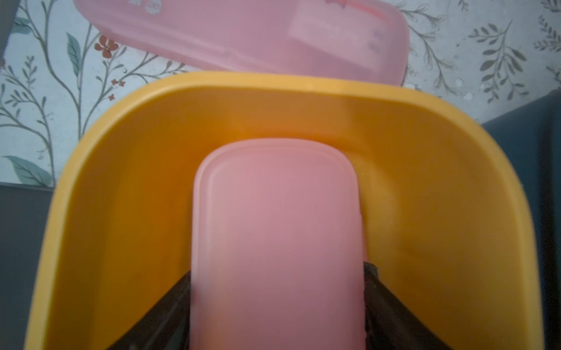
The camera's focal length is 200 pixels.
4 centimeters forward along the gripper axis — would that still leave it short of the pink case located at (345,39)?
yes
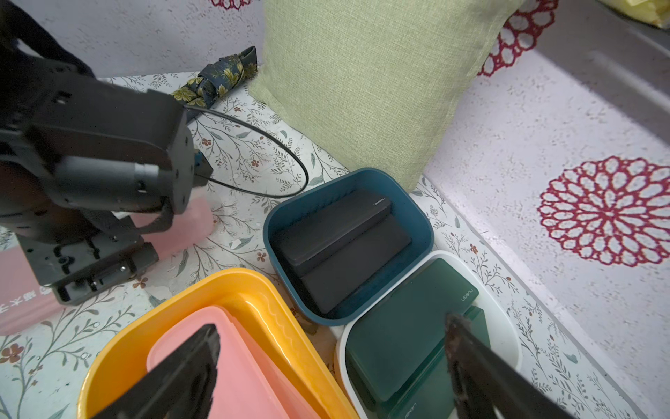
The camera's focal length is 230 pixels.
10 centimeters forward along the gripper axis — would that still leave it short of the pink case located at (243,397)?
no
